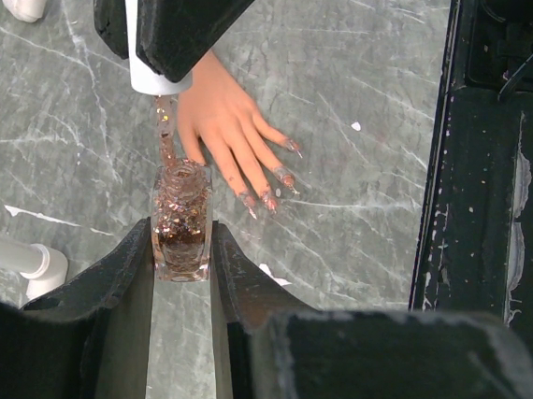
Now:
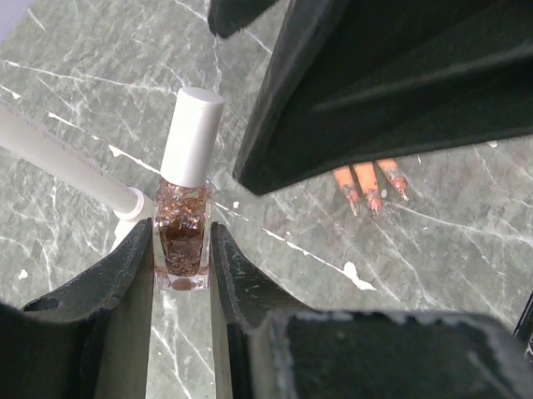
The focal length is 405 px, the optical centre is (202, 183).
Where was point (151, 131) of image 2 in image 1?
[46, 182]
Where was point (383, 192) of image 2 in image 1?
[277, 192]
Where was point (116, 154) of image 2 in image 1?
[14, 213]
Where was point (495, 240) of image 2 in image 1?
[378, 212]
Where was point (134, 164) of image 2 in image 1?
[35, 220]
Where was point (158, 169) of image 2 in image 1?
[61, 218]
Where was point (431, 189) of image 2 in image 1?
[317, 179]
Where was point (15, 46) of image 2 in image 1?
out of view
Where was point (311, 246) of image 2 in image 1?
hidden
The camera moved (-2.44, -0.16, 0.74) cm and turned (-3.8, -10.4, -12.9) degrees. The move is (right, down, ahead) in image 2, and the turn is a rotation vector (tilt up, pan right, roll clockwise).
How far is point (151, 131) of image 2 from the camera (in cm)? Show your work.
Match in image 1: (46, 182)
Lens distortion: small
Corrected for the turn = (46, 182) rotated by (3.8, 10.4, 12.9) degrees = (131, 131)
Disparity in x = 131 - 151 = -20 px
Pixels from centre = 131 - 202 = -71 px
Depth = (focal length * move right - pixels from centre * move ahead) / disparity = (405 * (-2.44) - (-71) * 0.74) / (-20) = (-988.2 - (-52.54)) / (-20) = -935.66 / (-20) = 46.8 cm
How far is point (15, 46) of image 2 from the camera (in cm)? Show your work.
Match in image 1: out of view, so can't triangulate
Depth: about 59.4 cm
